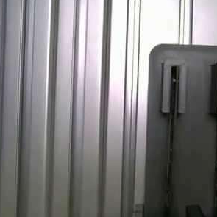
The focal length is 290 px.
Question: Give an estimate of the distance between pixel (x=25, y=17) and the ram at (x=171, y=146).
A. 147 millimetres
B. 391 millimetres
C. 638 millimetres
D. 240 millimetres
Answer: A

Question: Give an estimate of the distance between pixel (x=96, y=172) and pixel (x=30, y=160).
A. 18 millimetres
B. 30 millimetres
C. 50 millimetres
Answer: C

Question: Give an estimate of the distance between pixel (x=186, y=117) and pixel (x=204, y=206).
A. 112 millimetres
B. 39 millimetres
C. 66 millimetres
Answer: C

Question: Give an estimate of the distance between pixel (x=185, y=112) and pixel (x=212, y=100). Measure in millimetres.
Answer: 22 millimetres

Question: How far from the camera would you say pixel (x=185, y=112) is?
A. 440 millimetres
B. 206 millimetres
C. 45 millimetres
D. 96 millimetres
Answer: B

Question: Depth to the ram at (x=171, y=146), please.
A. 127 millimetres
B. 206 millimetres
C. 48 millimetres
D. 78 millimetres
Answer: B

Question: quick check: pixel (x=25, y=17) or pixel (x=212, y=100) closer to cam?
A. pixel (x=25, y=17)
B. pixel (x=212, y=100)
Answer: B

